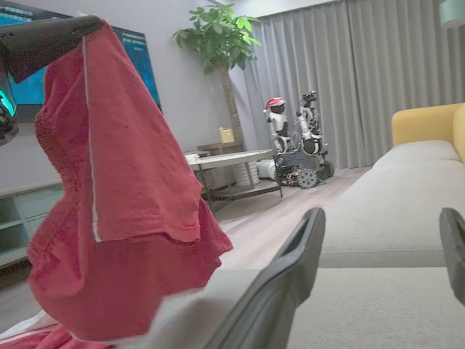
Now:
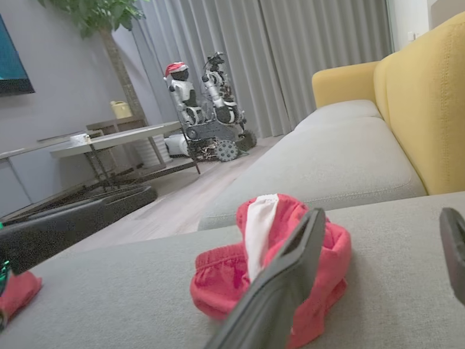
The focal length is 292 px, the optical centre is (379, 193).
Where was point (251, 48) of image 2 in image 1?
[340, 87]
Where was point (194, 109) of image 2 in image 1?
[284, 138]
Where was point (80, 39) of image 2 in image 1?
[203, 74]
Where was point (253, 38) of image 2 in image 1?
[343, 79]
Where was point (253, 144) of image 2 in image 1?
[330, 174]
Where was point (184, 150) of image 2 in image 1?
[271, 174]
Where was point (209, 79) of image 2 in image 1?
[302, 114]
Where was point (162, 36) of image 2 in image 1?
[267, 75]
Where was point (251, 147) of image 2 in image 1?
[328, 177]
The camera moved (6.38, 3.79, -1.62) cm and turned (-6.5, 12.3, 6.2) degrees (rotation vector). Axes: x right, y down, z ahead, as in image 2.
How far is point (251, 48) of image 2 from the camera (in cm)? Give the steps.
Same point in image 1: (340, 87)
Lens distortion: small
Corrected for the turn = (340, 87) rotated by (6.5, -12.3, -6.2) degrees = (255, 49)
Shift in x = 255 - 251 = 4 px, too small to triangulate
Estimated depth ~ 339.9 cm
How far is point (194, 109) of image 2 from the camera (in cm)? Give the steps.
Same point in image 1: (284, 138)
Lens distortion: small
Corrected for the turn = (284, 138) rotated by (6.5, -12.3, -6.2) degrees = (196, 111)
Shift in x = 196 - 194 = 2 px, too small to triangulate
Estimated depth ~ 326.8 cm
